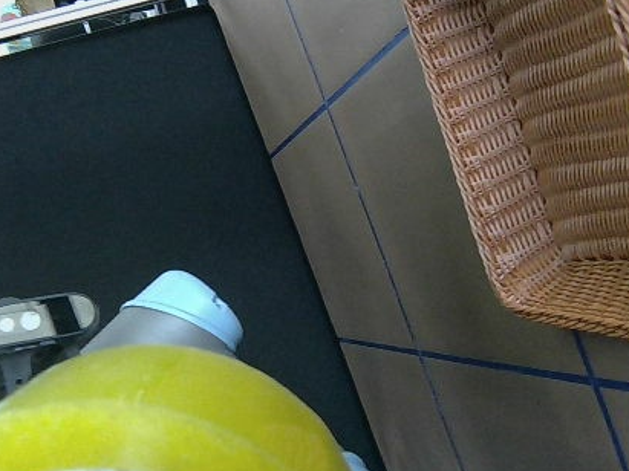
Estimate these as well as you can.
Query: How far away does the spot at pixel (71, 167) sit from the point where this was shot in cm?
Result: approximately 136 cm
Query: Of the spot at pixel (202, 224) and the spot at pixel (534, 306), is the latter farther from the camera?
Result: no
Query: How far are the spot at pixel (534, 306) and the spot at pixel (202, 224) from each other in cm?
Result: approximately 90 cm
